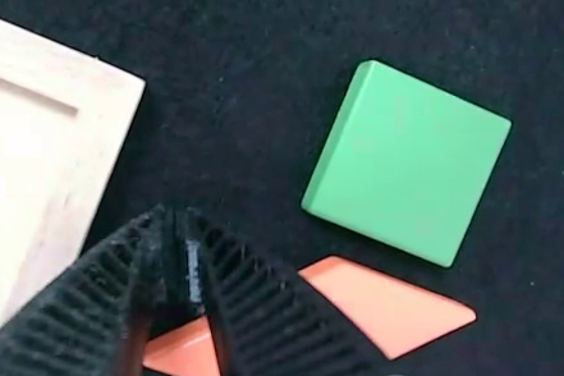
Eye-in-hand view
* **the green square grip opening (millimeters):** 36
